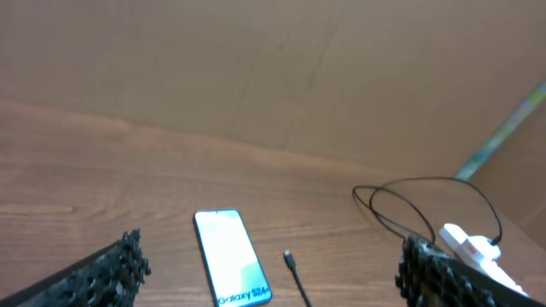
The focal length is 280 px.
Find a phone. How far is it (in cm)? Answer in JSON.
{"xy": [240, 285], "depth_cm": 35.7}
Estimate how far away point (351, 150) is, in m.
0.784
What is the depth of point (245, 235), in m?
0.426
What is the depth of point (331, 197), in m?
0.614
